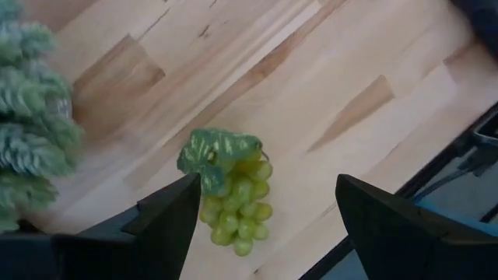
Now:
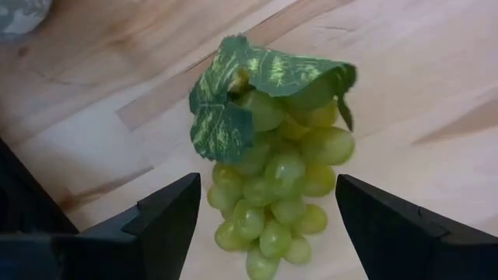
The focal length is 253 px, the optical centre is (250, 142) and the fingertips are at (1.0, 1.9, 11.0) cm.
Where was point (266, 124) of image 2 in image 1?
[228, 169]
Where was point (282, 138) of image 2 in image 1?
[236, 172]
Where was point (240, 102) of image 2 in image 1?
[213, 162]
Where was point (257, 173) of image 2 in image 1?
[228, 193]
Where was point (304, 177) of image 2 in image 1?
[253, 189]
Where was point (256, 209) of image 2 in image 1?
[232, 213]
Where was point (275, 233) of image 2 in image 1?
[245, 224]
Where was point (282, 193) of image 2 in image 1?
[243, 200]
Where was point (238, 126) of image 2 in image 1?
[215, 174]
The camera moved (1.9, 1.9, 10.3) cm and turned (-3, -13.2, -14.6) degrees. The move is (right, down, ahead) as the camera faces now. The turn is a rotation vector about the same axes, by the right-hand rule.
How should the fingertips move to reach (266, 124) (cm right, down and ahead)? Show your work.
In image 1: (228, 169)
Lens distortion: small
With the camera's turn undone = (228, 169) rotated by (3, 13.2, 14.6) degrees = (281, 157)
Parallax in y = 157 − 124 = 33 px
Pixels from centre = 157 − 142 = 15 px
Depth = (focal length × move down − pixels from centre × move ahead) / parallax = (253 × 1.9 − 15 × 10.3) / 33 = (480.7 − 154.5) / 33 = 326.2 / 33 = 9.9 cm
Right of the camera = (x − centre x) × depth / focal length = (266 − 250) × 9.9 / 253 = 0.6 cm
Down from the camera = (y − centre y) × depth / focal length = (124 − 142) × 9.9 / 253 = -0.7 cm
Offset = (right, down, depth) − fingertips = (0.6, -0.7, 9.9) − (1.0, 1.9, 11.0) = (-0.4, -2.6, -1.1) cm
Would the fingertips close on that exact spot? no
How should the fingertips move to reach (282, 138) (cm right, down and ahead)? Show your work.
In image 1: (236, 172)
Lens distortion: small
With the camera's turn undone = (236, 172) rotated by (3, 13.2, 14.6) degrees = (289, 162)
Parallax in y = 162 − 138 = 24 px
Pixels from centre = 162 − 142 = 20 px
Depth = (focal length × move down − pixels from centre × move ahead) / parallax = (253 × 1.9 − 20 × 10.3) / 24 = (480.7 − 206) / 24 = 274.7 / 24 = 11.4 cm
Right of the camera = (x − centre x) × depth / focal length = (282 − 250) × 11.4 / 253 = 1.4 cm
Down from the camera = (y − centre y) × depth / focal length = (138 − 142) × 11.4 / 253 = -0.2 cm
Offset = (right, down, depth) − fingertips = (1.4, -0.2, 11.4) − (1.0, 1.9, 11.0) = (0.4, -2.1, 0.4) cm
Would the fingertips close on that exact spot? maybe
